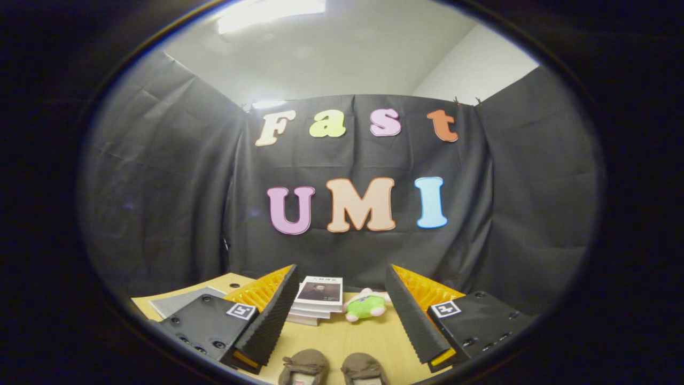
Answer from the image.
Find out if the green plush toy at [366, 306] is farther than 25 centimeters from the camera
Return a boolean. true
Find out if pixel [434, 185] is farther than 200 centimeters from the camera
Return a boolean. false
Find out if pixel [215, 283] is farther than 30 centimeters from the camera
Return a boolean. true
